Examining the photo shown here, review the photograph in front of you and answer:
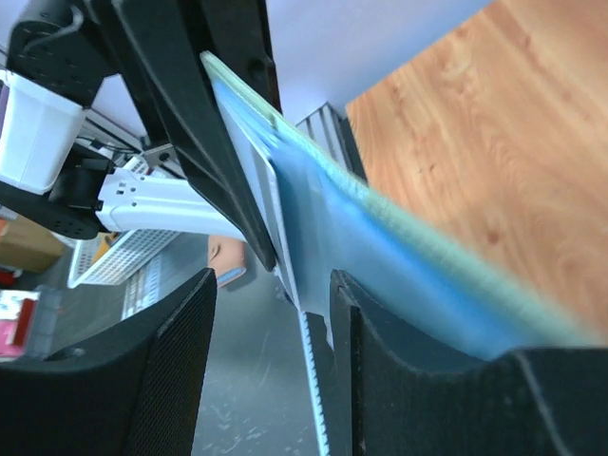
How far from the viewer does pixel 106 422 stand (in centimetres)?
6.0

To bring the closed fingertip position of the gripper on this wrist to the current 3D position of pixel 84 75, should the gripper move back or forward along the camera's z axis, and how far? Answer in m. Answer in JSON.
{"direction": "forward", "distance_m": 0.113}

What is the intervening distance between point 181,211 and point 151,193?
42mm

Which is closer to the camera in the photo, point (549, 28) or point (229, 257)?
point (549, 28)

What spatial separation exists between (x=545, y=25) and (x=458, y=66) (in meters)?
0.11

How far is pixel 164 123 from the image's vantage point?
0.609 ft

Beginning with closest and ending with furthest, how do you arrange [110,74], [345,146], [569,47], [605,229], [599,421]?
[599,421] < [110,74] < [605,229] < [569,47] < [345,146]

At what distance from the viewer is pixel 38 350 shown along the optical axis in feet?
10.32

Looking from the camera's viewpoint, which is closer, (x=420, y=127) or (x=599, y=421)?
(x=599, y=421)

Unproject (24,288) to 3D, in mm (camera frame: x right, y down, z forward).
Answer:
(-2786, 600, 3942)

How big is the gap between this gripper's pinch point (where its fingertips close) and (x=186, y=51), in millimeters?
93

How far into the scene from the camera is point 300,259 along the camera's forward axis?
0.544 ft

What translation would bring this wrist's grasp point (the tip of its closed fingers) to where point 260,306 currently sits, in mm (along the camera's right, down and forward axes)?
(-55, 100, 469)

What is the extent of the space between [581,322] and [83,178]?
0.52 meters

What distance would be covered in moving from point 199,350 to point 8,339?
376.9 cm

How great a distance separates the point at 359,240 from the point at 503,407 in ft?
0.28

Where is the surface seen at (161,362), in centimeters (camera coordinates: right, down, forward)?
(-3.0, 2.8, 8.5)

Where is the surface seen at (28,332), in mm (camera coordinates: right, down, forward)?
(-2197, 830, 3163)

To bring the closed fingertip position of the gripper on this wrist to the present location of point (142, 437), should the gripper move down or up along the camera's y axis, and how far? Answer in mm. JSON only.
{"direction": "down", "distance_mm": 20}

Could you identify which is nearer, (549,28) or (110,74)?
(110,74)

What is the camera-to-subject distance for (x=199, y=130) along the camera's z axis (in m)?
0.16

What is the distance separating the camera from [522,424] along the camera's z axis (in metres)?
0.04

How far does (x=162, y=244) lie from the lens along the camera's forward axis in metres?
0.88

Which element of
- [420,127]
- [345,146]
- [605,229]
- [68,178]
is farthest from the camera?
[345,146]

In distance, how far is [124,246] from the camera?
850 mm

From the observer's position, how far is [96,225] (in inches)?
17.60
